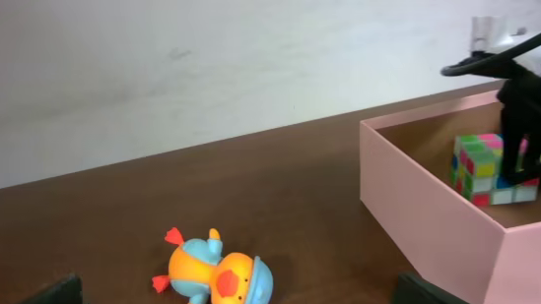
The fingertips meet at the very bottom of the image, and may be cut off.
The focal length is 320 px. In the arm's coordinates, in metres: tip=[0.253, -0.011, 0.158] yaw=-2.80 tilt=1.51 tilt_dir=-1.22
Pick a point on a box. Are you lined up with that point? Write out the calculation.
Box: at (480, 250)
Going straight down, the gripper lands: below the image
Offset right in the image ≈ 0.139 m
Offset up in the image ≈ 0.089 m
Image right, in the arm's axes = (cos(yaw), sin(yaw)) = (cos(-2.80), sin(-2.80)) = (-0.942, -0.335)
Image up, in the arm's axes = (-sin(yaw), cos(yaw)) = (0.335, -0.942)
Move = offset right · image right + offset up · image up = 0.139 · (-0.942, -0.335) + 0.089 · (0.335, -0.942) = (-0.101, -0.130) m
Goal = tip + move = (0.253, -0.011) + (-0.101, -0.130) = (0.152, -0.141) m
Length of the move = √((-0.101)² + (-0.130)²) = 0.165 m
Lined up (within 0.02 m)? 0.165 ≥ 0.02, so no
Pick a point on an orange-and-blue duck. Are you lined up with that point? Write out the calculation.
Orange-and-blue duck: at (231, 279)
Going straight down, the gripper lands: below the image
Offset right in the image ≈ -0.033 m
Offset up in the image ≈ 0.125 m
Image right, in the arm's axes = (cos(yaw), sin(yaw)) = (cos(-2.80), sin(-2.80)) = (-0.942, -0.335)
Image up, in the arm's axes = (-sin(yaw), cos(yaw)) = (0.335, -0.942)
Move = offset right · image right + offset up · image up = -0.033 · (-0.942, -0.335) + 0.125 · (0.335, -0.942) = (0.073, -0.107) m
Goal = tip + move = (0.253, -0.011) + (0.073, -0.107) = (0.326, -0.118) m
Length of the move = √(0.073² + (-0.107)²) = 0.130 m
Lined up (within 0.02 m)? 0.130 ≥ 0.02, so no
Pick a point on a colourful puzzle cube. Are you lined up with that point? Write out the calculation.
Colourful puzzle cube: at (478, 182)
Going straight down, the gripper lands: below the image
Offset right in the image ≈ 0.215 m
Offset up in the image ≈ 0.205 m
Image right, in the arm's axes = (cos(yaw), sin(yaw)) = (cos(-2.80), sin(-2.80)) = (-0.942, -0.335)
Image up, in the arm's axes = (-sin(yaw), cos(yaw)) = (0.335, -0.942)
Move = offset right · image right + offset up · image up = 0.215 · (-0.942, -0.335) + 0.205 · (0.335, -0.942) = (-0.134, -0.265) m
Goal = tip + move = (0.253, -0.011) + (-0.134, -0.265) = (0.119, -0.276) m
Length of the move = √((-0.134)² + (-0.265)²) = 0.297 m
Lined up (within 0.02 m)? 0.297 ≥ 0.02, so no
